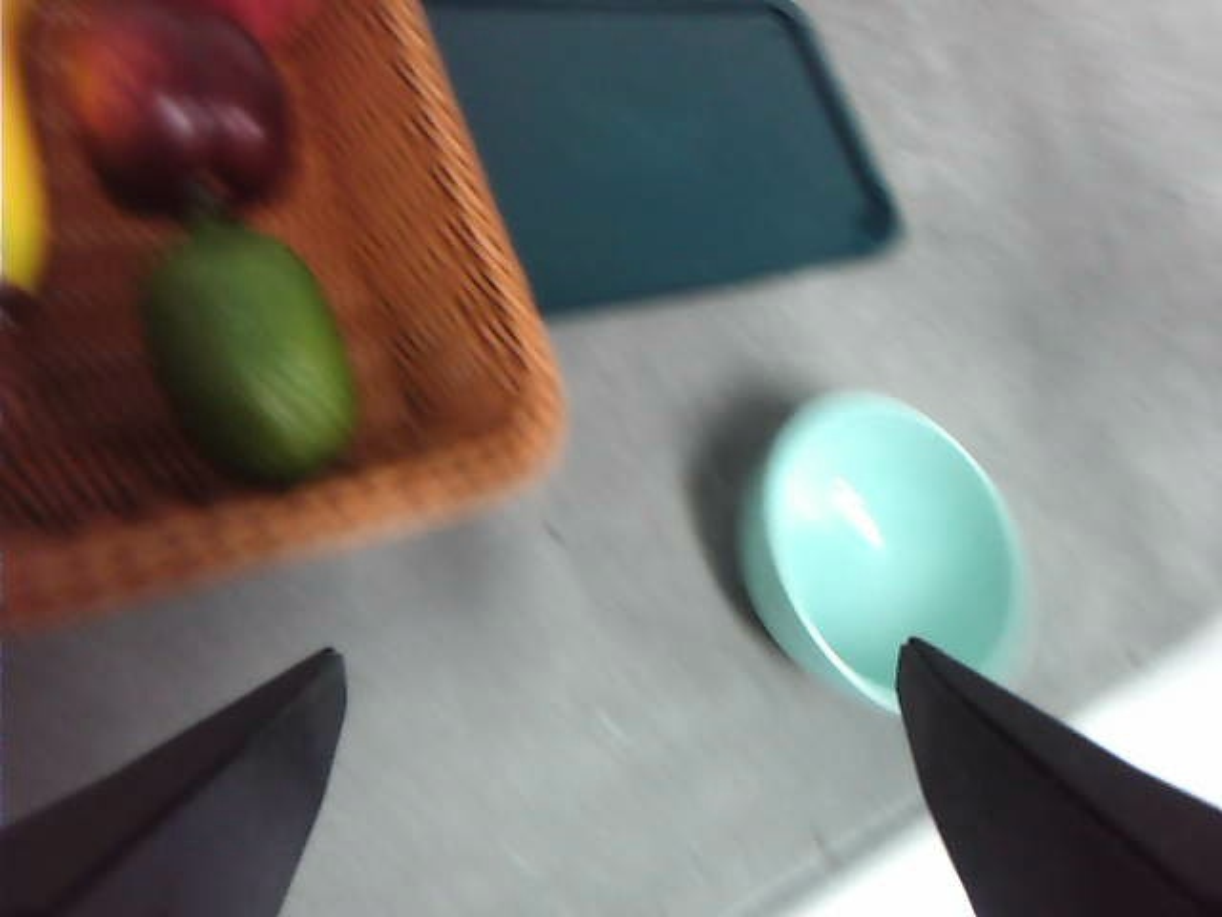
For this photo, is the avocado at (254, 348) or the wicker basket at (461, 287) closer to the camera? The avocado
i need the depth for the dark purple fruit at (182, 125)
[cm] Roughly 26.1 centimeters
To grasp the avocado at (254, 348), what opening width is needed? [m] Roughly 0.051 meters
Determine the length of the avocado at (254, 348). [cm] Roughly 7.8 centimeters
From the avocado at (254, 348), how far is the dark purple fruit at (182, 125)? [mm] Roughly 76 millimeters
